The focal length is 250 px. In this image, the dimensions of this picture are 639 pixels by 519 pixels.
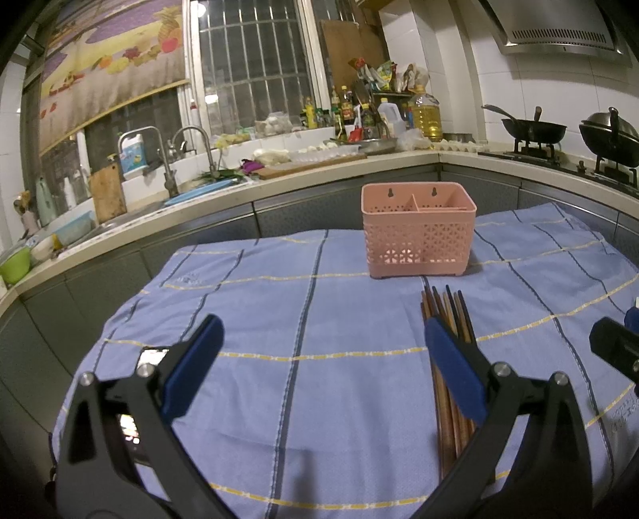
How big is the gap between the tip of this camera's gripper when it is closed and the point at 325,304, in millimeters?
192

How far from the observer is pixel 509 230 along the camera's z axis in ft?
1.382

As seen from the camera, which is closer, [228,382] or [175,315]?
[228,382]

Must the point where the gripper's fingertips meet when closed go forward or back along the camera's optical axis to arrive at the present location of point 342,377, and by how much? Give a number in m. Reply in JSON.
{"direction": "forward", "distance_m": 0.088}

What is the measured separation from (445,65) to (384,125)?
598 millimetres

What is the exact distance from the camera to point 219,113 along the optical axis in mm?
1142

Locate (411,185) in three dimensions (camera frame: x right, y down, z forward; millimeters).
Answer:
(143, -108, 371)

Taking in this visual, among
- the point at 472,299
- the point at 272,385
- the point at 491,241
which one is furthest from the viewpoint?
the point at 491,241

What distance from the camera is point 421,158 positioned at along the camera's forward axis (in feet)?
2.794

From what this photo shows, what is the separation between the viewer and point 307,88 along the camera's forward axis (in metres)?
1.298

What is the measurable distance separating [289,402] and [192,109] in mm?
1278

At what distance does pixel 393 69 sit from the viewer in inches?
40.65

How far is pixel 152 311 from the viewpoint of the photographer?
0.333 metres

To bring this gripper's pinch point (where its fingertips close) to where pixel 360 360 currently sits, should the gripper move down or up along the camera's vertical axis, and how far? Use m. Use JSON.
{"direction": "down", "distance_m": 0.076}

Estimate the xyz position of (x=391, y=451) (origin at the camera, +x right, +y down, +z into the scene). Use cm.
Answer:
(5.5, 16.0, 14.4)

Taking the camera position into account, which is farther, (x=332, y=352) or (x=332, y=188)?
(x=332, y=188)

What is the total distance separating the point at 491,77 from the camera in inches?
32.89

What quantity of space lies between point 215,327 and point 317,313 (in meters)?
0.215

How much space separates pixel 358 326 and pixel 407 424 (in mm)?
132

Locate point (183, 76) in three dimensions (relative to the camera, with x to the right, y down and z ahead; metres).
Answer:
(-0.715, -0.902, 0.868)

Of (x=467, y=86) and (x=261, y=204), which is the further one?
(x=467, y=86)

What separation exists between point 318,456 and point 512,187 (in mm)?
871

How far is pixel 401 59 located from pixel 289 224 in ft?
4.130

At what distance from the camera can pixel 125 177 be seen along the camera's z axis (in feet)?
2.829

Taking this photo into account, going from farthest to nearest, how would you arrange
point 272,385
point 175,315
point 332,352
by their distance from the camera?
point 175,315 → point 332,352 → point 272,385

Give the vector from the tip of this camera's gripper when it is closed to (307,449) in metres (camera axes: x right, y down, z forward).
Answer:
(-0.013, 0.127, 0.024)

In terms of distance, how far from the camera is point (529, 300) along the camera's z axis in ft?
0.801
